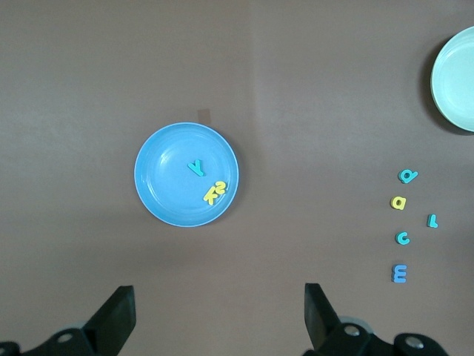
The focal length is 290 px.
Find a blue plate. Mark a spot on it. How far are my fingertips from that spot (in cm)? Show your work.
Where the fingertips would meet: at (221, 289), depth ≈ 16.4 cm
Blue plate: at (173, 188), depth ≈ 56.4 cm
Ahead = object depth - fingertip depth = 56.4 - 16.4 = 40.0 cm
Right of the fingertips ≈ -11.9 cm
Down from the fingertips ≈ -4.8 cm
Total distance = √(ahead² + right² + down²) = √(40.0² + (-11.9)² + (-4.8)²) = 42.0 cm
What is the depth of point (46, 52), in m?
0.550
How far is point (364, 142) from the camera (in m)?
0.562
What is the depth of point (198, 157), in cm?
55.9
